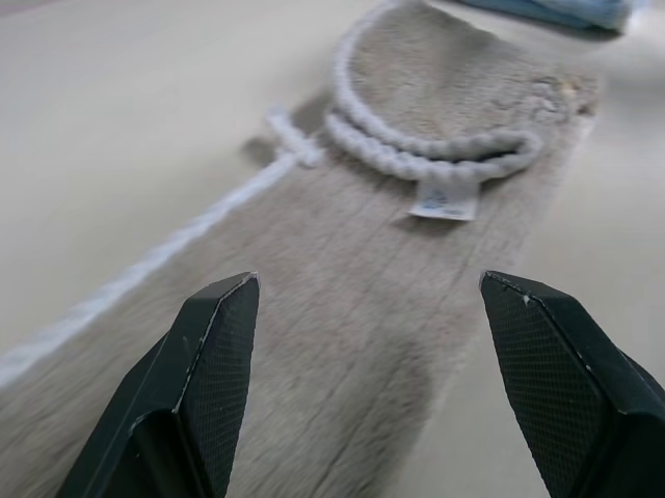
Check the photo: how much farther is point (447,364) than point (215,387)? Approx. 2 in
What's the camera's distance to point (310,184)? Approx. 7 in
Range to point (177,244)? Approx. 6 in
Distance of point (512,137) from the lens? Approx. 6 in
